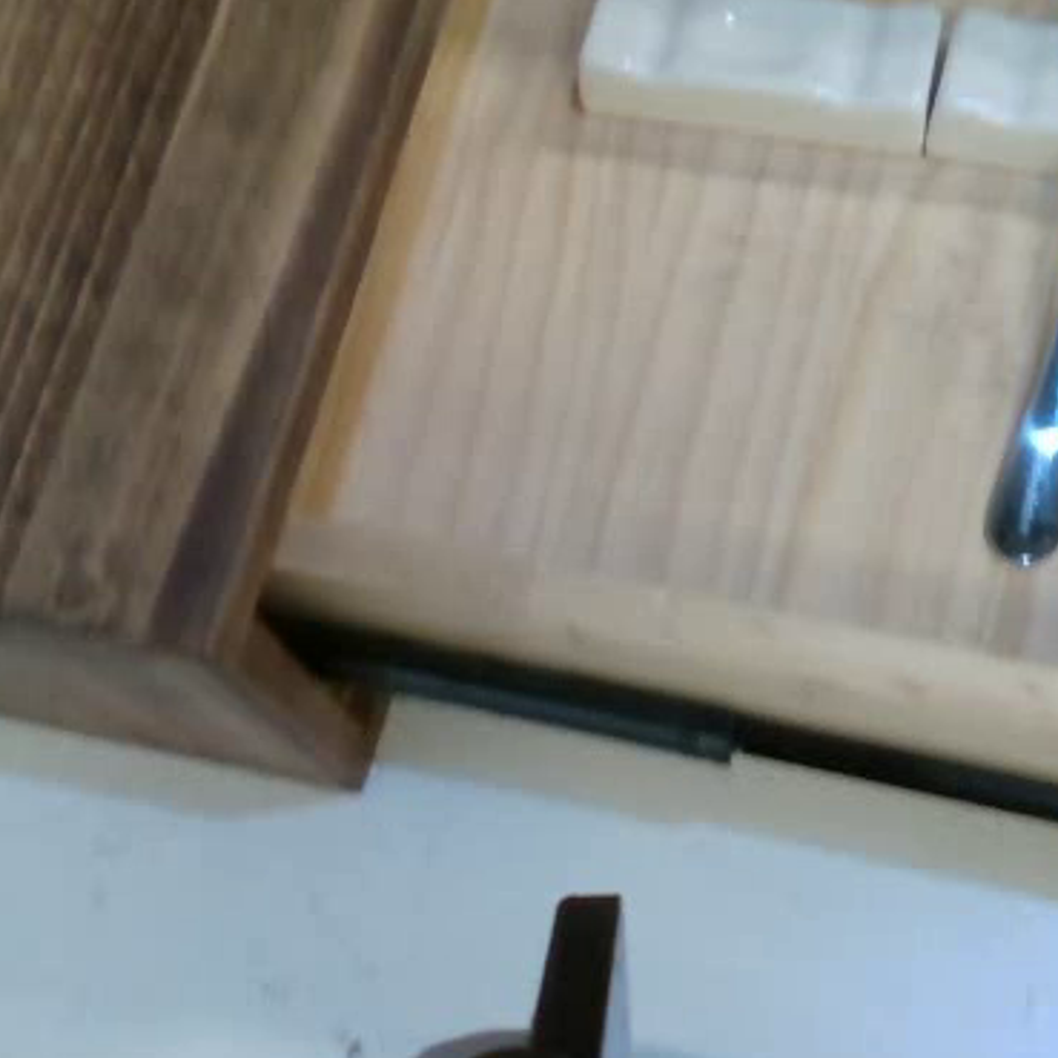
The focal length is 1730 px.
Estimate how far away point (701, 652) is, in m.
0.373
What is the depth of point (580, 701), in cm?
41.0
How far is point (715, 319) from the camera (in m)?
0.511
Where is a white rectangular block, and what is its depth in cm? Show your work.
Position in the image: (749, 58)
Opposite edges: (587, 36), (931, 82)
Apparent size = sqrt((931 - 587)^2 + (82 - 36)^2) = 347 px
Real size ≈ 10.3 cm
Distance = focal length * real size / apparent size = 1730 * 10.3 / 347 = 51.4 cm
